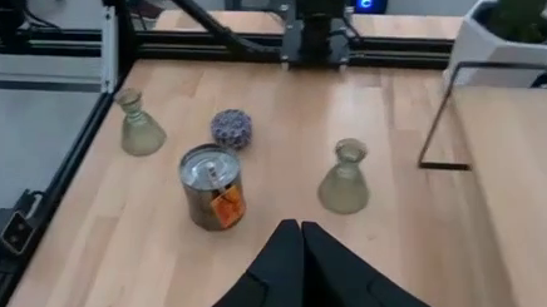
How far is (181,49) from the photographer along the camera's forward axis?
2.589ft

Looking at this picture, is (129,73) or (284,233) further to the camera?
(129,73)

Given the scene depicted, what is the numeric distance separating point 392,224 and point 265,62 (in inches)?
15.91

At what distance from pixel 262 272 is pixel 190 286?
17.28 inches

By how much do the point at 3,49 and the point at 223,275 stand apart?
0.690m

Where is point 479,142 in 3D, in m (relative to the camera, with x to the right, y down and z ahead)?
(0.217, -0.011, 0.433)

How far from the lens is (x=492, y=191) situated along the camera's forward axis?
15.32 inches

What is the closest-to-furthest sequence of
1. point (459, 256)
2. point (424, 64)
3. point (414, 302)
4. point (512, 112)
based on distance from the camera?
point (414, 302), point (512, 112), point (459, 256), point (424, 64)

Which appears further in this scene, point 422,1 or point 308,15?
point 422,1

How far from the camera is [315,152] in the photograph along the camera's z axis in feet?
2.054

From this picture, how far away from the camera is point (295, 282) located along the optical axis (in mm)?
71

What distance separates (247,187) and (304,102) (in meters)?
0.206

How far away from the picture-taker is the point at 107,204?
0.563 meters

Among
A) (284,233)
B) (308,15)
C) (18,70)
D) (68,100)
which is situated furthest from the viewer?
(18,70)

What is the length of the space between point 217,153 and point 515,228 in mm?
326

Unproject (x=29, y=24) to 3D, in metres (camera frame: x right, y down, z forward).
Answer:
(-0.495, -0.261, 0.817)

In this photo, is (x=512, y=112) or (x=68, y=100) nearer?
(x=512, y=112)

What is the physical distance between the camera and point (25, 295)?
18.61 inches

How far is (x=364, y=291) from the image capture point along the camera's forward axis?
0.067 m

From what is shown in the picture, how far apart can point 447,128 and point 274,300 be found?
0.656 meters

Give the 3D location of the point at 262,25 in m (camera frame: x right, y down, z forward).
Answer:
(-0.023, -0.270, 0.873)

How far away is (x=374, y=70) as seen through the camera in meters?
0.762

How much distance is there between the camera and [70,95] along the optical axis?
2.020m
